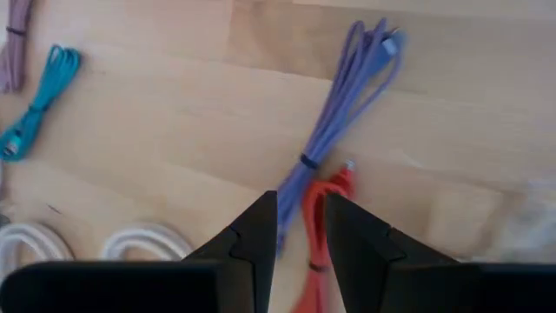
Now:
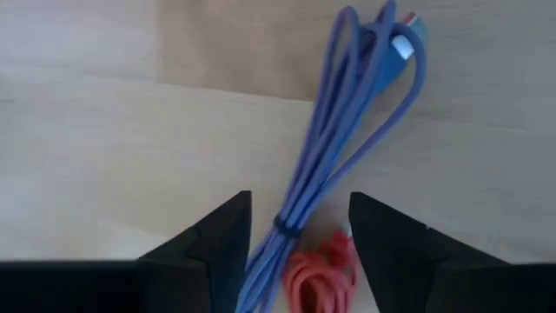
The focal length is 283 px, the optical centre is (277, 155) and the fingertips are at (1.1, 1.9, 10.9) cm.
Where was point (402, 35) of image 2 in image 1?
[389, 39]
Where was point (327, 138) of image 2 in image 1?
[338, 104]
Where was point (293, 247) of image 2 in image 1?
[311, 174]
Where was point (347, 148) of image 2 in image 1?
[350, 111]
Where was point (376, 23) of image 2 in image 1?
[374, 31]
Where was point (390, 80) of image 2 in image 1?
[380, 67]
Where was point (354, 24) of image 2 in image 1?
[361, 31]
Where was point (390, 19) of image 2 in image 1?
[382, 29]
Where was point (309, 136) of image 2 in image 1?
[327, 103]
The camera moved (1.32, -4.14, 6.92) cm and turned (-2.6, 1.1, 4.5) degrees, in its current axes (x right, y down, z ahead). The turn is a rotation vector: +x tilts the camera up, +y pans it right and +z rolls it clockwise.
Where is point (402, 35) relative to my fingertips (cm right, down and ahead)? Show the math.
Match in image 1: (389, 39)
Lens distortion: small
Without the rotation = (389, 39) rotated by (2.6, -1.1, -4.5) degrees = (375, 16)
Parallax in x = 375 - 402 = -27 px
Pixels from centre = 375 - 277 = 98 px
Depth = (focal length * move right - pixels from centre * move ahead) / parallax = (283 * 1.32 - 98 * 6.92) / (-27) = (373.56 - 678.16) / (-27) = -304.6 / (-27) = 11.3 cm
Right of the camera: about 5.1 cm
Down from the camera: about -4.9 cm
From the fingertips = (right, down, depth) - fingertips = (5.1, -4.9, 11.3) - (1.1, 1.9, 10.9) = (4.0, -6.8, 0.4) cm
Would the fingertips close on that exact spot? no
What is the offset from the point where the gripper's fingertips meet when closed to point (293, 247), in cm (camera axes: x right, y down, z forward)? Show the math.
Match in image 1: (311, 174)
Lens distortion: small
Without the rotation = (311, 174) rotated by (2.6, -1.1, -4.5) degrees = (306, 159)
Parallax in y = 159 - 247 = -88 px
Pixels from centre = 159 - 155 = 4 px
Depth = (focal length * move down - pixels from centre * move ahead) / parallax = (283 * (-4.14) - 4 * 6.92) / (-88) = (-1171.62 - 27.68) / (-88) = -1199.3 / (-88) = 13.6 cm
Right of the camera = (x - centre x) * depth / focal length = (293 - 277) * 13.6 / 283 = 0.8 cm
Down from the camera = (y - centre y) * depth / focal length = (247 - 155) * 13.6 / 283 = 4.4 cm
From the fingertips = (right, down, depth) - fingertips = (0.8, 4.4, 13.6) - (1.1, 1.9, 10.9) = (-0.3, 2.5, 2.7) cm
Would the fingertips close on that exact spot? no
